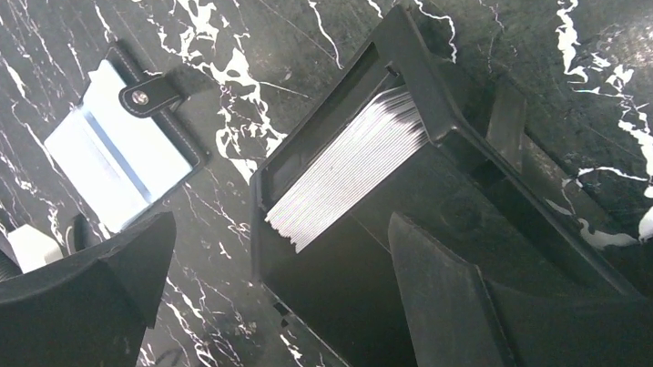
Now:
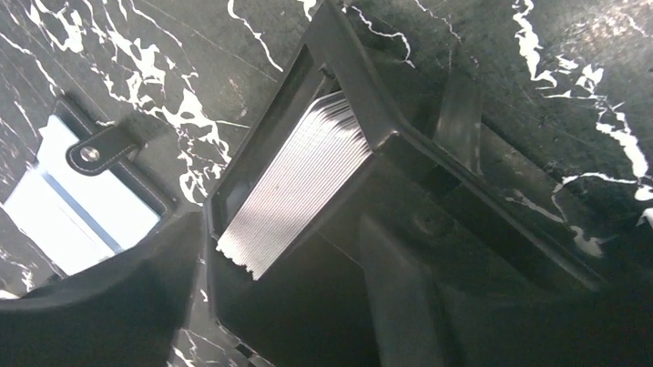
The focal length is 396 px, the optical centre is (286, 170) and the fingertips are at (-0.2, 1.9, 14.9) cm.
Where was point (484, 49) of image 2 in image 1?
[525, 40]
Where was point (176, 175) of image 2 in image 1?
[213, 129]
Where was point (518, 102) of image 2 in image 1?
[549, 93]
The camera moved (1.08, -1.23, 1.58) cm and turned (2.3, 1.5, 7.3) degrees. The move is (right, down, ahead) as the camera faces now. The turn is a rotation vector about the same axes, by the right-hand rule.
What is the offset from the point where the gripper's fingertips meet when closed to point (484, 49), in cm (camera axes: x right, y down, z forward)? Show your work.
In image 1: (525, 40)
Lens distortion: small
Corrected for the turn = (525, 40) rotated by (-2.3, -1.5, -7.3) degrees = (491, 31)
Disparity in y = 31 − 49 = -18 px
Pixels from centre = 31 − 170 = -139 px
Depth = (focal length × move down − pixels from centre × move ahead) / disparity = (396 × (-1.23) − (-139) × 1.58) / (-18) = (-487.08 − (-219.62)) / (-18) = -267.46 / (-18) = 14.9 cm
Right of the camera = (x − centre x) × depth / focal length = (484 − 286) × 14.9 / 396 = 7.5 cm
Down from the camera = (y − centre y) × depth / focal length = (49 − 170) × 14.9 / 396 = -4.6 cm
Offset = (right, down, depth) − fingertips = (7.5, -4.6, 14.9) − (-0.2, 1.9, 14.9) = (7.7, -6.5, 0.0) cm
Between the fingers? no
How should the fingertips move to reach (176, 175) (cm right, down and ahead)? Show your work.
In image 1: (213, 129)
Lens distortion: small
Corrected for the turn = (213, 129) rotated by (-2.3, -1.5, -7.3) degrees = (199, 155)
Disparity in x = 199 − 176 = 23 px
Pixels from centre = 199 − 286 = -87 px
Depth = (focal length × move right − pixels from centre × move ahead) / disparity = (396 × 1.08 − (-87) × 1.58) / 23 = (427.68 − (-137.46)) / 23 = 565.14 / 23 = 24.6 cm
Right of the camera = (x − centre x) × depth / focal length = (176 − 286) × 24.6 / 396 = -6.8 cm
Down from the camera = (y − centre y) × depth / focal length = (175 − 170) × 24.6 / 396 = 0.3 cm
Offset = (right, down, depth) − fingertips = (-6.8, 0.3, 24.6) − (-0.2, 1.9, 14.9) = (-6.6, -1.6, 9.7) cm
Between the fingers? no
